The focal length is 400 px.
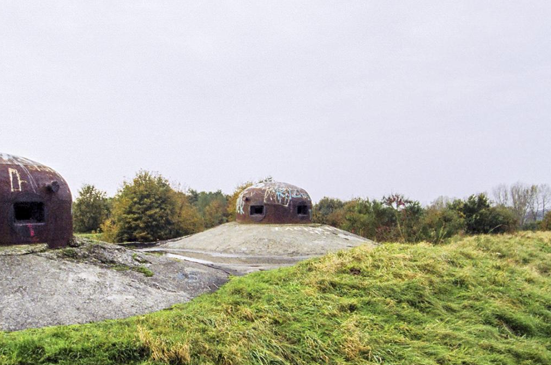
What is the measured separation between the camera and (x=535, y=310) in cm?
747

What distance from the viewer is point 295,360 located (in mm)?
4635

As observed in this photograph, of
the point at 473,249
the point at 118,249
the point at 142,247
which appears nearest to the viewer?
the point at 118,249

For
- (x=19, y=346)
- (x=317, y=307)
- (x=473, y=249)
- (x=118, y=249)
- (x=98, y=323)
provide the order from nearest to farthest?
(x=19, y=346)
(x=98, y=323)
(x=317, y=307)
(x=118, y=249)
(x=473, y=249)

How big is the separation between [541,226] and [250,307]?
2675cm

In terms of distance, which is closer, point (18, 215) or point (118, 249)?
point (18, 215)

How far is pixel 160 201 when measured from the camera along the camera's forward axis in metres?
24.7

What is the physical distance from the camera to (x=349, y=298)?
6689 mm

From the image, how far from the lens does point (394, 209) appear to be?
1026 inches

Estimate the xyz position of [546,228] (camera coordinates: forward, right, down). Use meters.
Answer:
(25.59, 15.63, 2.97)

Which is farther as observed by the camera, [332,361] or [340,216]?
[340,216]

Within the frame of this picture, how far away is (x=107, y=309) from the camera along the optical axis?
6.23 meters

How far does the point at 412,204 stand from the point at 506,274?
17331 mm

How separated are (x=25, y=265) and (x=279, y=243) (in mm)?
11844

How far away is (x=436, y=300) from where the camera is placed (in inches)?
277

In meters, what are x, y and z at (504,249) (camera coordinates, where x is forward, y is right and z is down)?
(13.54, 7.10, 2.25)

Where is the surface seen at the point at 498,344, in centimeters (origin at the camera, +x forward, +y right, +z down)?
(576, 303, 229)

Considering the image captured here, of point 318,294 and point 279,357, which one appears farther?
point 318,294

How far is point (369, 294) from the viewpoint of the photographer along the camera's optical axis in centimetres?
696

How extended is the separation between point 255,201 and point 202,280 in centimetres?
1180

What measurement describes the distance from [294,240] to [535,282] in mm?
9998

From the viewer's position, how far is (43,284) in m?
6.52

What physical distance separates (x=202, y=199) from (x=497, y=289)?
44.4 m
